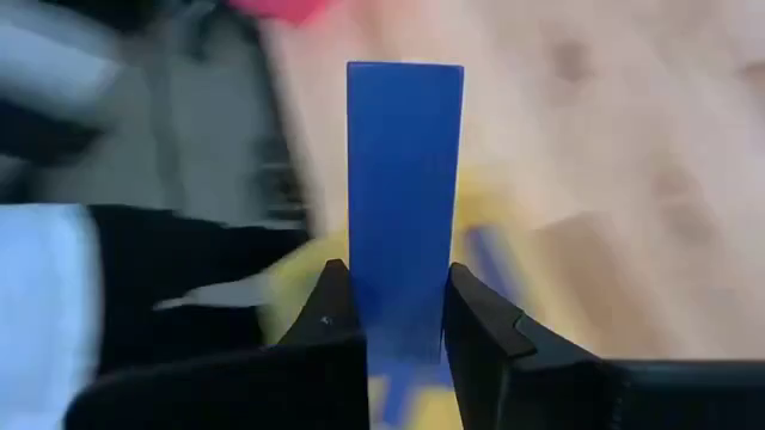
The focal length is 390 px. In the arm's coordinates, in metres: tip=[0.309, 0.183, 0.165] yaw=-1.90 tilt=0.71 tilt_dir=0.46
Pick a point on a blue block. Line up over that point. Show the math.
Blue block: pixel (404, 96)
Spot straight below the gripper: (543, 269)
Gap right in the picture ≈ 0.012 m (as if seen from straight overhead; perspective puts the point's pixel left of the landing spot)
Gap up in the picture ≈ 0.039 m
Picture right, in the arm's axes = (cos(yaw), sin(yaw)) = (cos(-1.90), sin(-1.90)) = (-0.323, -0.946)
Picture up, in the arm's axes = (-sin(yaw), cos(yaw)) = (0.946, -0.323)
Move = gap right × picture right + gap up × picture up = 0.012 × (-0.323, -0.946) + 0.039 × (0.946, -0.323) = (0.033, -0.024) m
Goal = tip + move = (0.309, 0.183) + (0.033, -0.024) = (0.342, 0.159) m
Length of the move = √(0.033² + (-0.024)²) = 0.041 m
Lined up before the move (within 0.02 m)? 0.041 ≥ 0.02, so no
